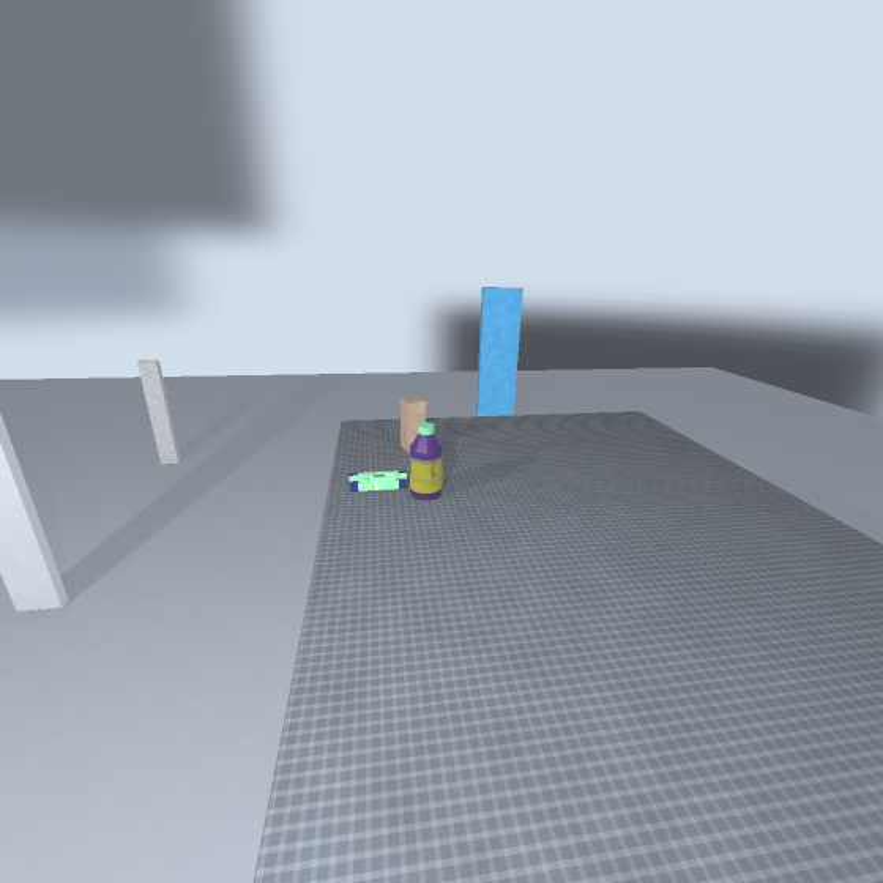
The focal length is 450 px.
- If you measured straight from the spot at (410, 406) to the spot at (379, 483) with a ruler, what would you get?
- 219 mm.
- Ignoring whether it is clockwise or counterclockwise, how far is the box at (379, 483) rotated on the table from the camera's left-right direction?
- 9 degrees.
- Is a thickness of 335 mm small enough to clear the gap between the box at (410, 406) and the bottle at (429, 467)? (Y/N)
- N.
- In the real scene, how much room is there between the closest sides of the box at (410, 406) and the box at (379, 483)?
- 166 mm.
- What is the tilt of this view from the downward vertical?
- 68 degrees.
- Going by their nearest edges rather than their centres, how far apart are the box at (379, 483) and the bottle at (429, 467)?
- 10 mm.
